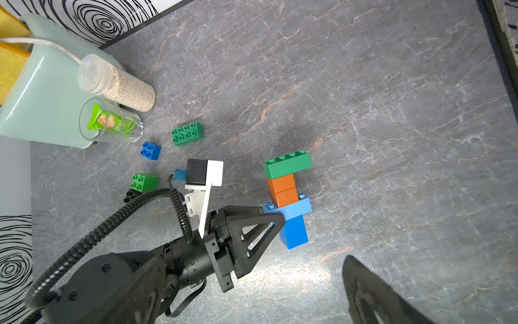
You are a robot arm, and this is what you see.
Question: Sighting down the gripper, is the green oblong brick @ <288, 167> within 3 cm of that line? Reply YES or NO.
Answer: NO

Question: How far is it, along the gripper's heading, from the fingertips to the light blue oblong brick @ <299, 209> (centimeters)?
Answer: 14.1

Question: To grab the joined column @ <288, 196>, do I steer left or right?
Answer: right

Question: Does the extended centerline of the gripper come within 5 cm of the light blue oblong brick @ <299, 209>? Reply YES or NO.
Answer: NO

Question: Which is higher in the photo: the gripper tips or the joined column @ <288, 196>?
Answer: the joined column @ <288, 196>

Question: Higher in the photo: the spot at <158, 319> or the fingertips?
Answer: the fingertips

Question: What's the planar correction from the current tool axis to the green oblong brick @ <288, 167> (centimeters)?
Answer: right: 4.7, down: 3.3

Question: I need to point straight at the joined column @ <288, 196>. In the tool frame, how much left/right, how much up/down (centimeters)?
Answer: right: 4.7, down: 6.8

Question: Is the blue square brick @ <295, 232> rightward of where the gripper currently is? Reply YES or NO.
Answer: YES

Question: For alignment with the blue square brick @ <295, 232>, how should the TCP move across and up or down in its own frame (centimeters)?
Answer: right: 5.9, down: 11.5

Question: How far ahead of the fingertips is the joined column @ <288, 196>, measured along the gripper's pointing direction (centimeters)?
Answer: 14.6

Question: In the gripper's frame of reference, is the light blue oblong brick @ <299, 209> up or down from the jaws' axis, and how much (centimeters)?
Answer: down: 8.4

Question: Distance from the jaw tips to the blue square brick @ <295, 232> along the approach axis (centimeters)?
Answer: 13.0

